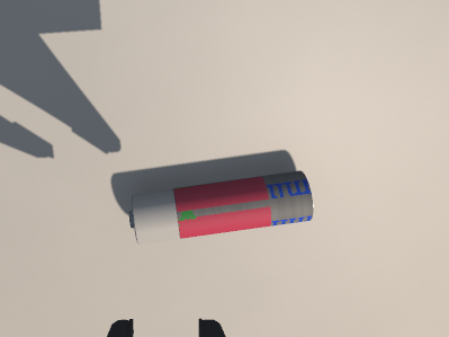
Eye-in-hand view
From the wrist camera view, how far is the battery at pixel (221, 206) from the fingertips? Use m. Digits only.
0.037
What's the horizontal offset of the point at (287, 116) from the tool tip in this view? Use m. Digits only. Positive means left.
-0.035
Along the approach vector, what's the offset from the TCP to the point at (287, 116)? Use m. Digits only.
0.047
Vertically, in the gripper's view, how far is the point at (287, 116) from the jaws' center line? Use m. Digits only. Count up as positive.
0.028
